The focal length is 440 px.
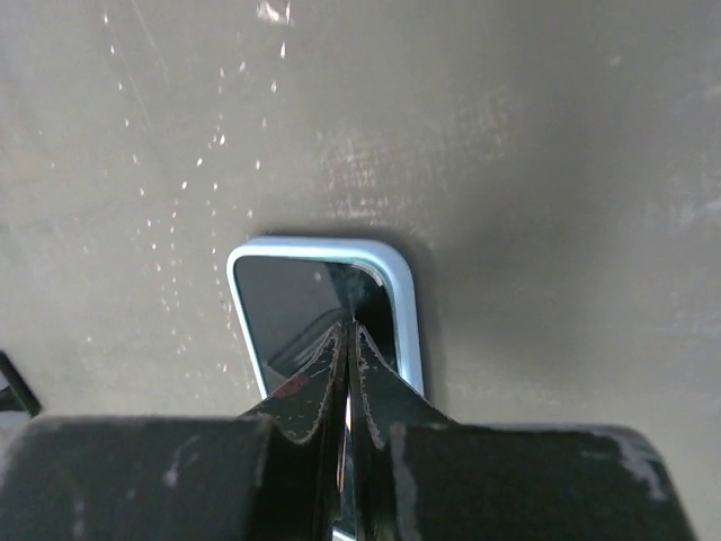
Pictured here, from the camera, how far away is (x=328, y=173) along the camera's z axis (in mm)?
148

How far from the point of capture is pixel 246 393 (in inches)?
8.90

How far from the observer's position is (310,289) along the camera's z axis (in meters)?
0.16

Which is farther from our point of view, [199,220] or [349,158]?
[199,220]

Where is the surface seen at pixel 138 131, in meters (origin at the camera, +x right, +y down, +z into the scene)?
(-0.095, -0.061, 0.187)

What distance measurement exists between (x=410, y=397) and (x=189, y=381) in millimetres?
198

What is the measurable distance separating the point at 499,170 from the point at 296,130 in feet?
0.22

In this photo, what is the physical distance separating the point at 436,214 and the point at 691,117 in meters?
0.07

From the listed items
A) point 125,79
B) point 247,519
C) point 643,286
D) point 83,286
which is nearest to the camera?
point 247,519

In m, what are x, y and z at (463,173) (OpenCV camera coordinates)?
(0.029, -0.029, 0.125)

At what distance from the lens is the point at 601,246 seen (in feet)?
0.38

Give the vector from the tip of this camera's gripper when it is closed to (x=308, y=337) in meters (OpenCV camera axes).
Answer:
(-0.016, 0.004, 0.017)

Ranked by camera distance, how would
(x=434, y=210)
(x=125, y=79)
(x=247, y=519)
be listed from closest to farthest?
(x=247, y=519)
(x=434, y=210)
(x=125, y=79)

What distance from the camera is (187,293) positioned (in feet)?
0.71

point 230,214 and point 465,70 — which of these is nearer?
point 465,70

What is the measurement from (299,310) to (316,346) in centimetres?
1.5

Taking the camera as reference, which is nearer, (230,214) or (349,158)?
(349,158)

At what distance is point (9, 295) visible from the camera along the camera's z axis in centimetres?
33.6

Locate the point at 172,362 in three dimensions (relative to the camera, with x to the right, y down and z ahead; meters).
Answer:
(-0.107, 0.050, 0.251)

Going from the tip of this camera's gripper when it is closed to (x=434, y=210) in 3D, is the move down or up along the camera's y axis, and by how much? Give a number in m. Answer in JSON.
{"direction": "up", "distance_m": 0.040}

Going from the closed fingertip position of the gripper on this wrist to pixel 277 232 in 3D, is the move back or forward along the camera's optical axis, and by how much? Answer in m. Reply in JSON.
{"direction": "forward", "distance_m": 0.021}

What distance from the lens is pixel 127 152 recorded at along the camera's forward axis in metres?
0.20

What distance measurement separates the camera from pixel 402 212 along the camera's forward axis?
0.14m

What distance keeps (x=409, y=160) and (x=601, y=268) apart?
61mm

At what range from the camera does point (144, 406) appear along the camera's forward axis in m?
0.29

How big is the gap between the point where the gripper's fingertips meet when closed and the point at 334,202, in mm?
45

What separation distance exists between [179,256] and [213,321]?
1.39 inches
